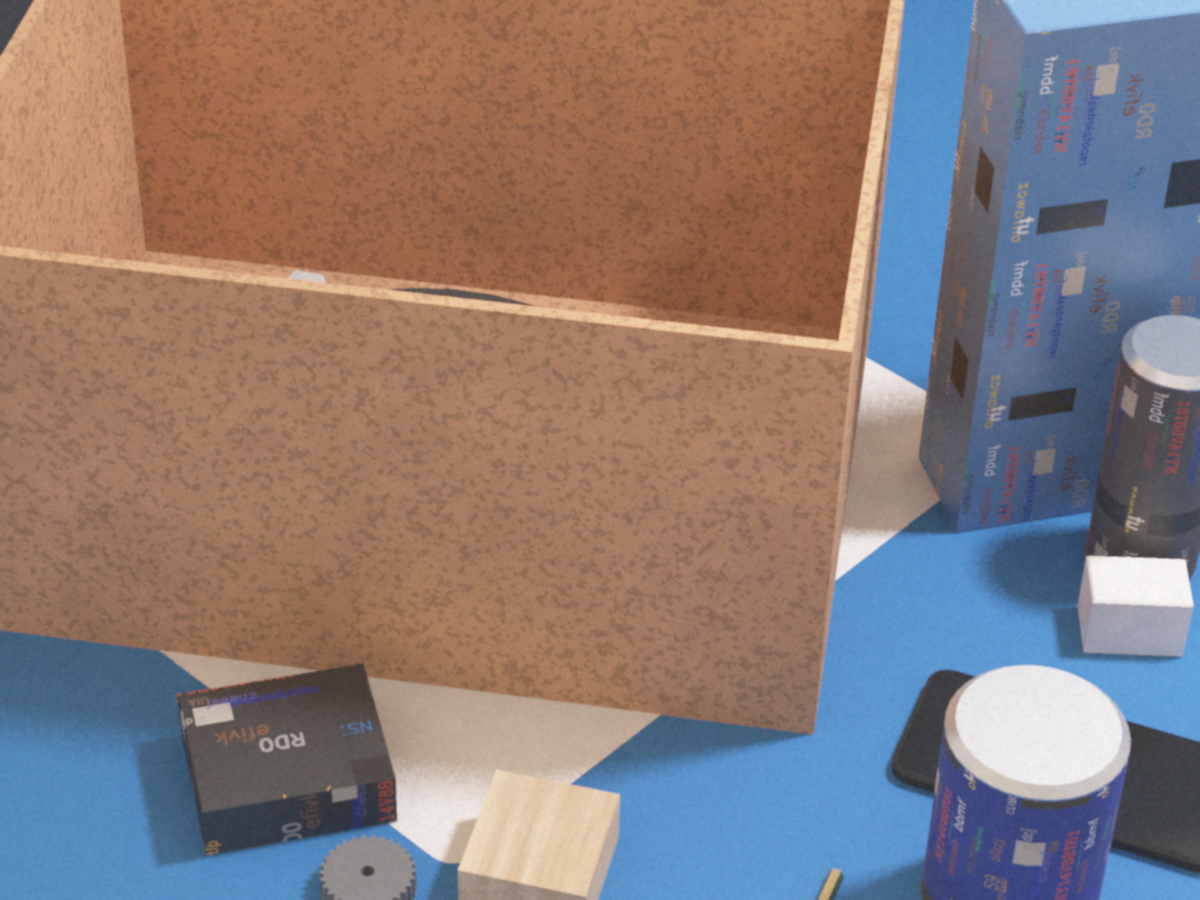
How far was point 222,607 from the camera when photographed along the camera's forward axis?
1.275 metres

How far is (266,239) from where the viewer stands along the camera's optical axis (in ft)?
4.957

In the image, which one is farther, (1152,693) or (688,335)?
(1152,693)

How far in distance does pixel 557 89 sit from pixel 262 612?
32.2 cm

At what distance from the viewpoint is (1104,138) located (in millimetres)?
1235

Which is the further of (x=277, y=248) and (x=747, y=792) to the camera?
(x=277, y=248)

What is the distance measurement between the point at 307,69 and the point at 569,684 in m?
0.368

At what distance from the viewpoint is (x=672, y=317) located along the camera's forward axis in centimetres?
149.4

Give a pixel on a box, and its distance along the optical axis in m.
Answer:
(286, 758), 1.211 m

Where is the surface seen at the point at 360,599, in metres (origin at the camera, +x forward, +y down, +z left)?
(1.258, 0.067, 0.107)

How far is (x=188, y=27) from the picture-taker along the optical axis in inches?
56.34

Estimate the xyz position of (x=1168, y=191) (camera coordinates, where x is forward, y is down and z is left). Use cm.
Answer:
(126.5, -11.6, -25.5)

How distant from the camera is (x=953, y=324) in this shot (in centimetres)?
133.2

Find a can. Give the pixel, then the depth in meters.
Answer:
(1152,448), 1.280 meters

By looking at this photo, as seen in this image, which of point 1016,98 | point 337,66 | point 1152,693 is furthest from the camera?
point 337,66

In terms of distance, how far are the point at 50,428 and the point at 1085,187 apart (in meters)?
0.467

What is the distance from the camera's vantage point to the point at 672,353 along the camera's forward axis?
44.89 inches

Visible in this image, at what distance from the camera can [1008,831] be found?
111.3cm

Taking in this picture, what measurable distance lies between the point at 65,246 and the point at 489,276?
0.773 feet
